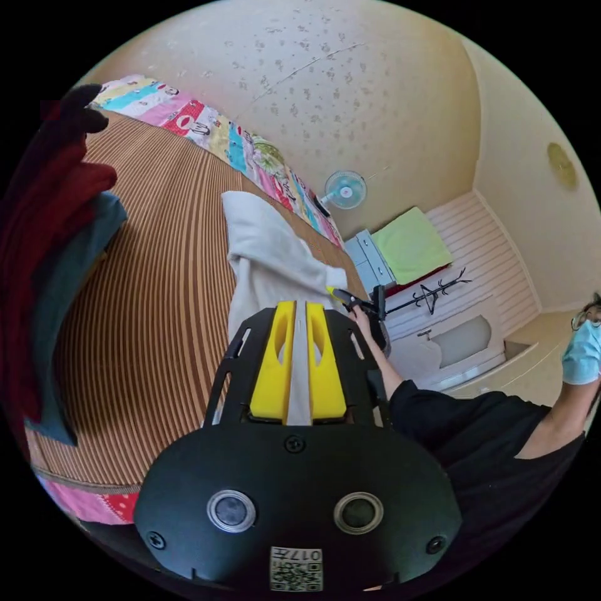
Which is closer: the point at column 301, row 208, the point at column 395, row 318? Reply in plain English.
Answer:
Between the point at column 301, row 208 and the point at column 395, row 318, the one more in the foreground is the point at column 301, row 208.
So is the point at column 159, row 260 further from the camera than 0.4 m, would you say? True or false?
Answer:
false
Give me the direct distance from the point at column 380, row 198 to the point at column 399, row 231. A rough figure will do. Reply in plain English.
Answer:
The estimated distance from the point at column 399, row 231 to the point at column 380, row 198 is 0.6 m.
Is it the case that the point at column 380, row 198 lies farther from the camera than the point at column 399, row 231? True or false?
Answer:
false
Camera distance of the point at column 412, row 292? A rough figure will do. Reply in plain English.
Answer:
Judging by eye, the point at column 412, row 292 is 2.2 m from the camera.
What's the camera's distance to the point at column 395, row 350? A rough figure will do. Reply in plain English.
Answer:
The point at column 395, row 350 sits 2.3 m from the camera.
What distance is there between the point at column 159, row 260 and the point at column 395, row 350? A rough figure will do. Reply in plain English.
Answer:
A string stretched from the point at column 159, row 260 to the point at column 395, row 350 would measure 2.7 m.
